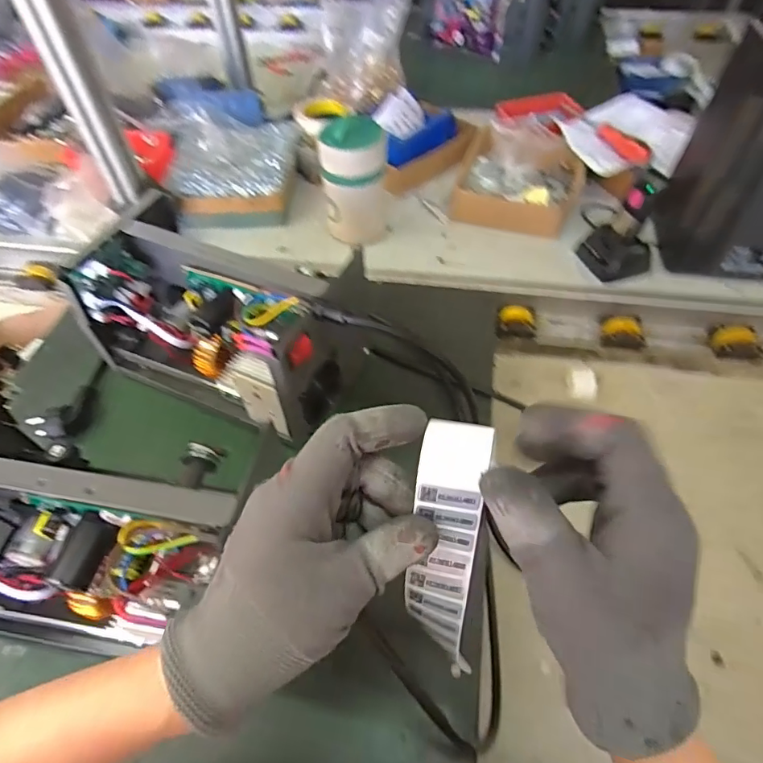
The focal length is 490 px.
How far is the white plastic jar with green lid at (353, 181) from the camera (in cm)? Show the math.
Edges: (350, 115), (357, 247)
Physical span ≈ 19.7 cm
Apparent span = √((357 - 350)² + (247 - 115)²) = 132 px
Distance from the camera = focal length × physical span / apparent span = 490 × 19.7 / 132 = 73.1 cm
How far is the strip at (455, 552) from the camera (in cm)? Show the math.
Edges: (481, 425), (454, 676)
Physical span ≈ 11.9 cm
Apparent span = √((481 - 454)² + (676 - 425)²) = 252 px
Distance from the camera = focal length × physical span / apparent span = 490 × 11.9 / 252 = 23.1 cm
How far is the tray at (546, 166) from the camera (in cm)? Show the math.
Edges: (462, 163), (584, 185)
Physical span ≈ 20.6 cm
Apparent span = √((584 - 462)² + (185 - 163)²) = 124 px
Distance from the camera = focal length × physical span / apparent span = 490 × 20.6 / 124 = 81.4 cm
